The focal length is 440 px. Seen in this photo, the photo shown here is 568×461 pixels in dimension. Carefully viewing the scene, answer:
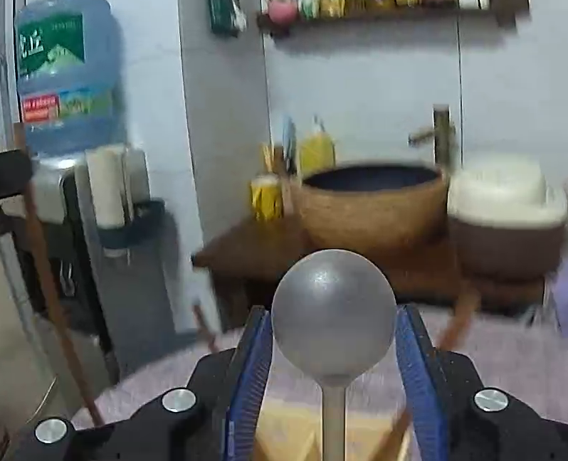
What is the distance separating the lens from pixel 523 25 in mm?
941

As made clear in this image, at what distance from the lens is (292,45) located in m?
1.25

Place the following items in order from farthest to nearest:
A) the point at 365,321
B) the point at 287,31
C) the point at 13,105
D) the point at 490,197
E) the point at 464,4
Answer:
1. the point at 287,31
2. the point at 13,105
3. the point at 464,4
4. the point at 490,197
5. the point at 365,321

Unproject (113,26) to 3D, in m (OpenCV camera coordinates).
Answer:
(-0.461, -0.521, 0.997)

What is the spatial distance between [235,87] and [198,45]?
0.662 feet

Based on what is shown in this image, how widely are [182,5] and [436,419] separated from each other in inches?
41.86

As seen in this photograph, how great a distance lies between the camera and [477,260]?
2.473 feet

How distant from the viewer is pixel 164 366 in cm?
61.7

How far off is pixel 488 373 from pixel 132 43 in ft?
3.49

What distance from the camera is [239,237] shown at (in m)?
1.14

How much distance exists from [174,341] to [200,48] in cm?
77.7

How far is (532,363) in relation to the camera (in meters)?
0.50

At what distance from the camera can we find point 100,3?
906mm

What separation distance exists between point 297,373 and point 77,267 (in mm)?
636

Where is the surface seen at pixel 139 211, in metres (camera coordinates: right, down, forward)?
(-0.350, -0.042, 1.019)

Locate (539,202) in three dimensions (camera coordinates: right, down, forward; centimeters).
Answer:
(45.2, -4.6, 68.3)

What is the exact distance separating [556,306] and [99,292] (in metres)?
1.00

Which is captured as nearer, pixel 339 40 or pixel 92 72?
pixel 92 72

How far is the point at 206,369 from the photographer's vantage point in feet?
0.32

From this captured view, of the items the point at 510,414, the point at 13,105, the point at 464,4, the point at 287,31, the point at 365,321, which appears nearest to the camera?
the point at 510,414

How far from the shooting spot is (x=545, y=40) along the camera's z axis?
3.043 feet

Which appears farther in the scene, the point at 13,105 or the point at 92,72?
the point at 13,105

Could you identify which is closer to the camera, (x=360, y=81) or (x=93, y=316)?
(x=93, y=316)
